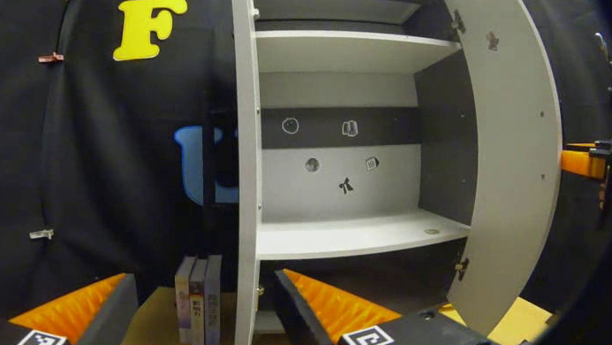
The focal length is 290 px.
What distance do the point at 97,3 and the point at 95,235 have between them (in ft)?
3.48

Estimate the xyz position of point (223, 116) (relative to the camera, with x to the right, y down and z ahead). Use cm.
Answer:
(-26.7, -21.1, 88.8)

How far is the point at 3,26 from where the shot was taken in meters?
0.33

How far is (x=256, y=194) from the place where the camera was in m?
0.23

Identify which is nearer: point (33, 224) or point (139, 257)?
point (33, 224)

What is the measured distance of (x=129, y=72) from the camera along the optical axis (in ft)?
2.55

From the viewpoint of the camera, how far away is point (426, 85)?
0.74m

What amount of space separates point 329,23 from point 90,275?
1.32m

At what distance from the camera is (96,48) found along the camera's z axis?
2.334 feet

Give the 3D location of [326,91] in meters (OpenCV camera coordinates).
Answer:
(0.067, -0.249, 0.764)

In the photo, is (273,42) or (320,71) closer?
(273,42)

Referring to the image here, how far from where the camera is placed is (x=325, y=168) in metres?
0.78

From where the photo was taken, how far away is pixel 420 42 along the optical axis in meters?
0.54

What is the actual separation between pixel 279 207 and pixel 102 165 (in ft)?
2.02

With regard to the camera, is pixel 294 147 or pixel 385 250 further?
pixel 294 147

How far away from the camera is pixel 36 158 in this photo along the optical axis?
597 mm

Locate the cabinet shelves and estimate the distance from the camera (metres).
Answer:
(358, 234), 0.627 metres

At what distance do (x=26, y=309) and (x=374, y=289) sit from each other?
108.0 cm
